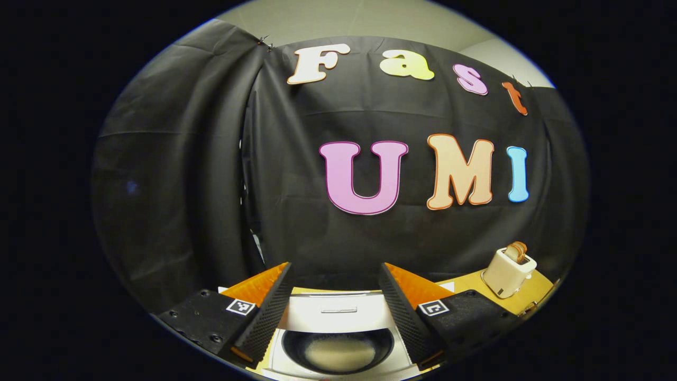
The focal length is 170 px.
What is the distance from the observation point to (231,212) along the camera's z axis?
49.7 cm

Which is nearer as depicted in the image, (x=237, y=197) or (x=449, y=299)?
(x=449, y=299)

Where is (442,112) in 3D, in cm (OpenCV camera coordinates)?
(38.8, -33.3, 46.5)

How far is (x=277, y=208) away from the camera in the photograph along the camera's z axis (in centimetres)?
60.2

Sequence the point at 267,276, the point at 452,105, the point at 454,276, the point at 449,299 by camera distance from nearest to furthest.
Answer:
1. the point at 449,299
2. the point at 267,276
3. the point at 452,105
4. the point at 454,276

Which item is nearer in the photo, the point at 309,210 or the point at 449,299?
the point at 449,299

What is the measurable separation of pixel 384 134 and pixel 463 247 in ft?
2.046

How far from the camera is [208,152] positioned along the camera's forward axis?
408 mm

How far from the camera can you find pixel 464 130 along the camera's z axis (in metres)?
0.458

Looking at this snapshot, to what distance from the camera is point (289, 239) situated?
62.1 cm

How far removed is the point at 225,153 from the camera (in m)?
0.472

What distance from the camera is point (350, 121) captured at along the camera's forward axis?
1.795 ft

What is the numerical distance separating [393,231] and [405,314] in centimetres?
53.8

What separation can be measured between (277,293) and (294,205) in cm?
52.6

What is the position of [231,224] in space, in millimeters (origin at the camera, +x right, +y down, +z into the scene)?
(-366, 126, 493)

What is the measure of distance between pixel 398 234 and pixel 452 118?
53.6cm

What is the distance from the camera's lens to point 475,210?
0.505 m

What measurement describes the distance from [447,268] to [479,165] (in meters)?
0.516

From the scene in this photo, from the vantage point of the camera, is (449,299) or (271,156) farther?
(271,156)

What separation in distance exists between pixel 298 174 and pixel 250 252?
1.329ft

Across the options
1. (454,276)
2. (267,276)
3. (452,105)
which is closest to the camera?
(267,276)

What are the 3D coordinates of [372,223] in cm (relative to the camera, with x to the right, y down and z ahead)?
(12.3, 12.5, 57.9)

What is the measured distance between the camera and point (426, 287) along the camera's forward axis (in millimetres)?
91
